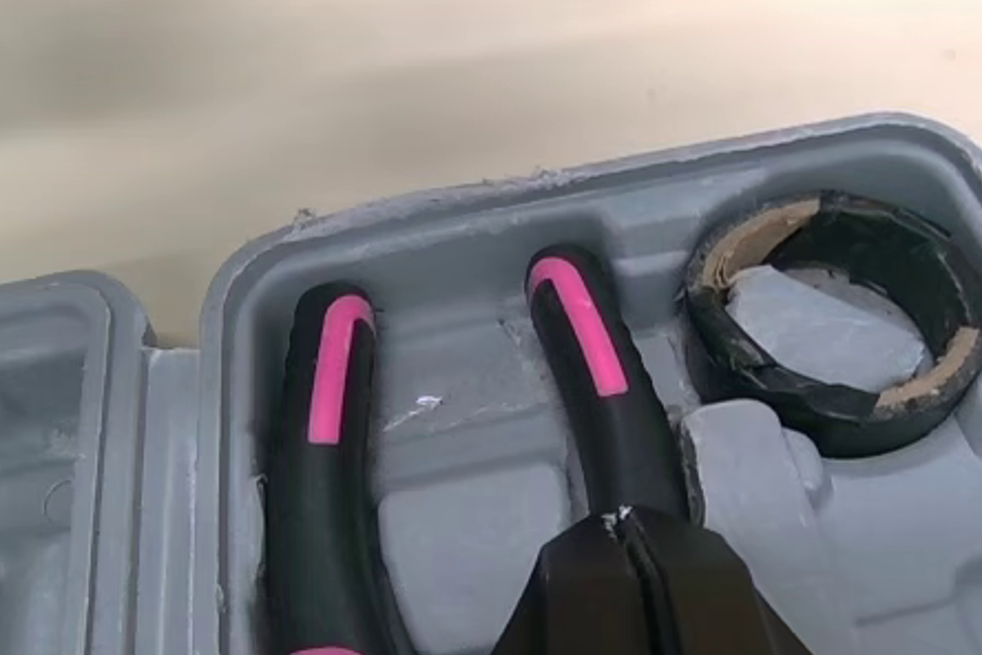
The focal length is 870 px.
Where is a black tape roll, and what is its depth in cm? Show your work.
Location: (888, 246)
Edges: (695, 253), (972, 381)
Size in the image = sqrt((972 - 695)^2 + (381 - 253)^2) = 305 px
Actual size ≈ 4.4 cm
Distance = focal length * actual size / size in the image = 870 * 4.4 / 305 = 12.6 cm
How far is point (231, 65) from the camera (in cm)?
19.0
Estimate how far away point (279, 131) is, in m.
0.177
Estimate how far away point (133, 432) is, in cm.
12.3
